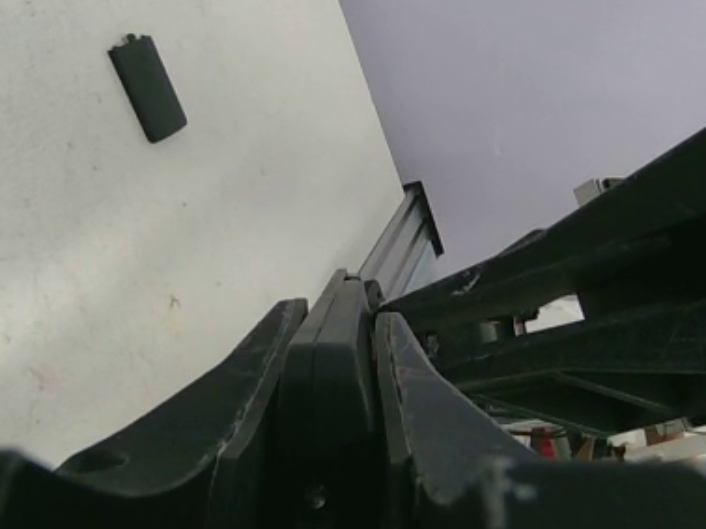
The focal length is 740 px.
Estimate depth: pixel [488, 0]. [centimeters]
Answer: 71.1 centimeters
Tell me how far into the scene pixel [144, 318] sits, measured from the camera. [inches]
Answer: 15.2 inches
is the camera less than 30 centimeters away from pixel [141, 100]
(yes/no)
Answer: no
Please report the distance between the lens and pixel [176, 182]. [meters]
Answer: 0.432 meters
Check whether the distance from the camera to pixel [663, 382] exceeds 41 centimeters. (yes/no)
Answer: no
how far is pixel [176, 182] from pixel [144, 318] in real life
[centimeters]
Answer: 8.9 centimeters
